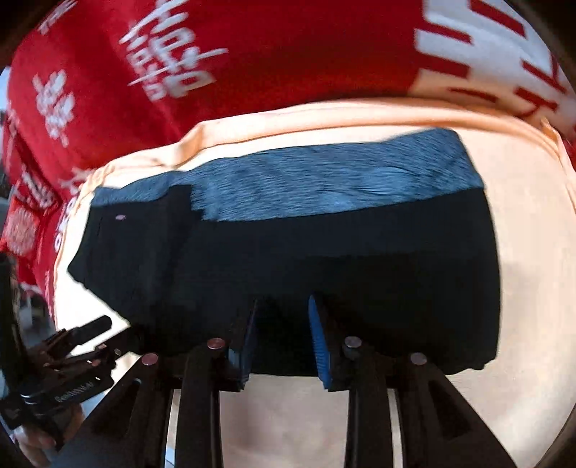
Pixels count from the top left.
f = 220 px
Figure out whether the surface at [226, 68] or the surface at [212, 406] is nearer the camera.
=> The surface at [212, 406]
Is it the case that the surface at [116, 164] lies farther from the camera than the surface at [347, 89]?
=> Yep
Compared with the surface at [196, 127], is the surface at [253, 224] closer to the camera?
=> Yep
